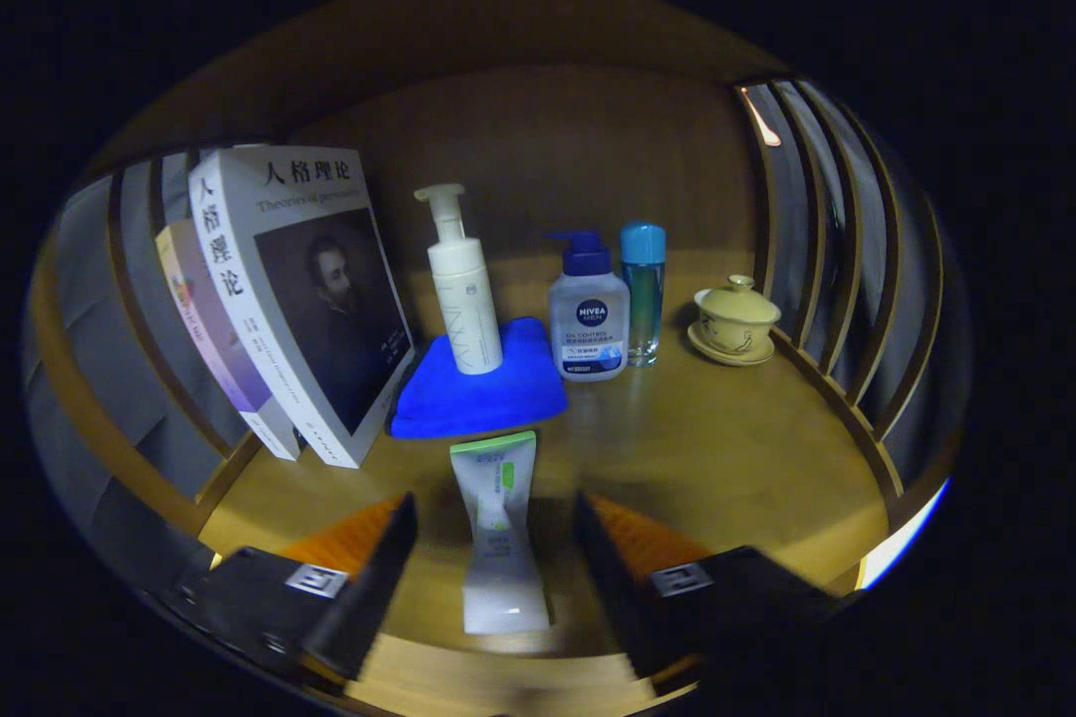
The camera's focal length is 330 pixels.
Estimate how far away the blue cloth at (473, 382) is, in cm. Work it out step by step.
Real size ≈ 12.4 cm
Opposite edges: (399, 400), (553, 364)
Apparent size = √((553 - 399)² + (400 - 364)²) = 158 px
Distance = focal length × real size / apparent size = 330 × 12.4 / 158 = 25.9 cm
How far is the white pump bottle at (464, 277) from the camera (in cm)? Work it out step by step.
Real size ≈ 3.9 cm
Opposite edges: (435, 284), (486, 272)
Apparent size = √((486 - 435)² + (284 - 272)²) = 52 px
Distance = focal length × real size / apparent size = 330 × 3.9 / 52 = 24.8 cm
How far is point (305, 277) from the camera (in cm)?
17.5
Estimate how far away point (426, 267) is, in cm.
32.2
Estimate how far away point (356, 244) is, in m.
0.230
